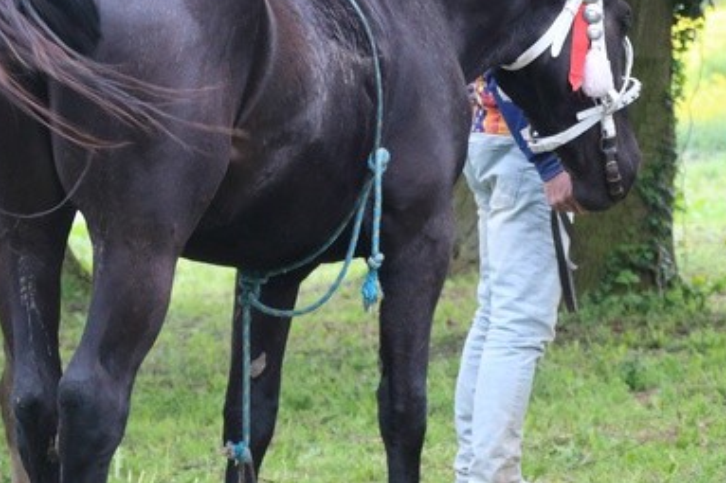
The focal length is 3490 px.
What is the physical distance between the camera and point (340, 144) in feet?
35.8

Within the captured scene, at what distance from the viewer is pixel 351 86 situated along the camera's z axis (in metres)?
11.0

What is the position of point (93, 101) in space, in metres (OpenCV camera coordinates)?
(-0.73, -0.38, 9.45)

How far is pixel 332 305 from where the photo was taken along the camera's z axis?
28.7 m

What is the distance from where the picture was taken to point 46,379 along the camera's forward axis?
400 inches

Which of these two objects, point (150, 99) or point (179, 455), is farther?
point (179, 455)

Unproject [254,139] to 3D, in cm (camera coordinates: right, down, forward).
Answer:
(-32, -30, 1034)

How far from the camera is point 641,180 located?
77.4 feet

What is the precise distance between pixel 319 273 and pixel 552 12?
22795 millimetres

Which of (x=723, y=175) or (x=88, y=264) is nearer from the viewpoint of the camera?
(x=88, y=264)

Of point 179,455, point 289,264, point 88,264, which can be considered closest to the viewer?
point 289,264

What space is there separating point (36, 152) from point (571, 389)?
9.74 metres

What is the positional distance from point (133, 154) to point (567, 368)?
36.7ft

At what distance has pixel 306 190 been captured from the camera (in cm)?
1083

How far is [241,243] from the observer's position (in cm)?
1101

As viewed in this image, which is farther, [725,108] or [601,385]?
[725,108]

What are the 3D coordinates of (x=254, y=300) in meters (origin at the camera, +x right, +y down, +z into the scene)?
(-0.36, 0.20, 11.77)

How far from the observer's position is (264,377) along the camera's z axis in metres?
11.9

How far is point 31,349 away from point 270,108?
1.01 m

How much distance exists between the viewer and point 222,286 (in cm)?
3398

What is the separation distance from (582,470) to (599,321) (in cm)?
747

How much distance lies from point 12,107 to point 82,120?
0.38 metres

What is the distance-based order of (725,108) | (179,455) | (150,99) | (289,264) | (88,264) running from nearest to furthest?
1. (150,99)
2. (289,264)
3. (179,455)
4. (88,264)
5. (725,108)
